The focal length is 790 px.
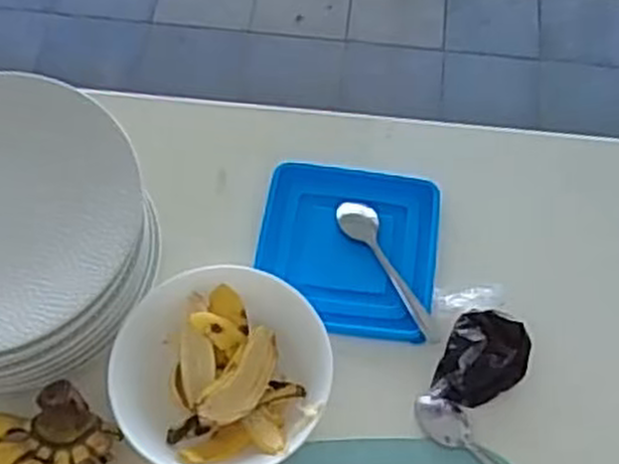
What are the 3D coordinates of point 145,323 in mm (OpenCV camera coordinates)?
(-111, 63, 549)

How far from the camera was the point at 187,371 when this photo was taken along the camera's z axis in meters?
0.555

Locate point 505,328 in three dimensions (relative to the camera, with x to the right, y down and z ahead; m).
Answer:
(0.144, 0.070, 0.566)

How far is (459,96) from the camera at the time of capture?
1.591 metres

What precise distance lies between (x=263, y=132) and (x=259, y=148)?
14mm

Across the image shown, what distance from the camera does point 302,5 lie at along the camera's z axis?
1685 millimetres

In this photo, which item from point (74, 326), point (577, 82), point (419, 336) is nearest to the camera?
point (74, 326)

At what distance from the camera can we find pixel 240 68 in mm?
1638

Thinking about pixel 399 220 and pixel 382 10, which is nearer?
pixel 399 220

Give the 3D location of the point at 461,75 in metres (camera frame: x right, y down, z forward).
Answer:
(0.311, -0.316, 1.595)

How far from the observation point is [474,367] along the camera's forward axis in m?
0.556

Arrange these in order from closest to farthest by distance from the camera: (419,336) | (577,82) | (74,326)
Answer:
(74,326) < (419,336) < (577,82)

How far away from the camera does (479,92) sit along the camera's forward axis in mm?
1600

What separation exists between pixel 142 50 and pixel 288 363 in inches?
47.79

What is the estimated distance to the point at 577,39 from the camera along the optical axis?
1623mm

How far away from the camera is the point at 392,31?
1.639m

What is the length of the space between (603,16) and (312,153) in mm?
1217

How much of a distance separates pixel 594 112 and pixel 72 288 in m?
1.319

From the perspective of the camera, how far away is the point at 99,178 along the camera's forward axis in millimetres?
550

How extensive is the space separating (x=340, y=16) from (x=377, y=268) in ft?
3.830

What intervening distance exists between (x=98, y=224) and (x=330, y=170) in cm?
20.0

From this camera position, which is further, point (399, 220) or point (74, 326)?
point (399, 220)
